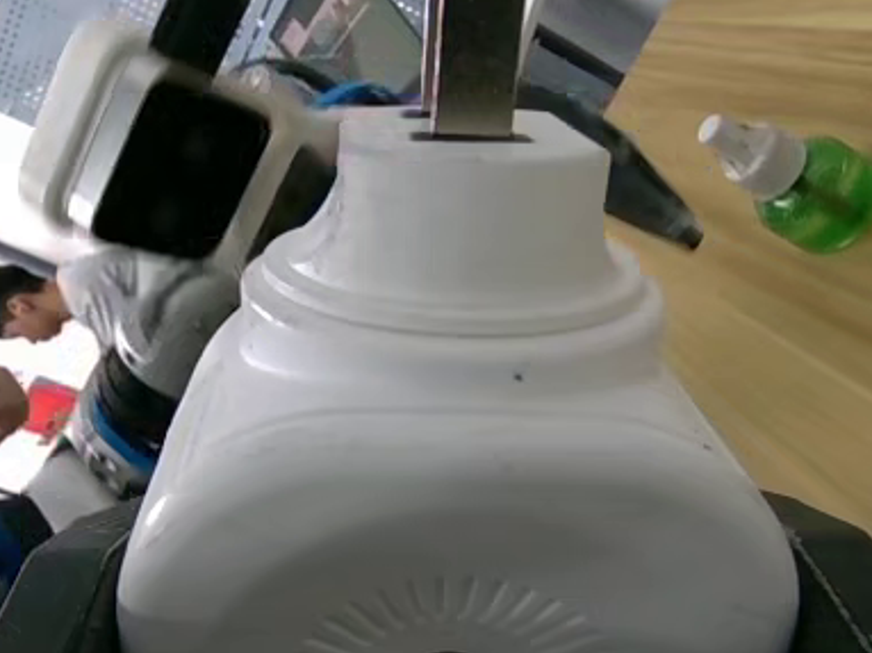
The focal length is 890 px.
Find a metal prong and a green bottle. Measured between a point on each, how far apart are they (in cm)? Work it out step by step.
Metal prong: pixel (472, 44), depth ≈ 7.4 cm
Green bottle: pixel (816, 192), depth ≈ 36.1 cm
Offset across the image ≈ 19.2 cm
Depth offset = 36.1 - 7.4 = 28.7 cm
Total distance = √(offset across the image² + depth offset²) = √(19.2² + 28.7²) = 34.5 cm
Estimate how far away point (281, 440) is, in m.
0.066
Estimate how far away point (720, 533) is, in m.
0.068
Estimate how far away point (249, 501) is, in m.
0.065
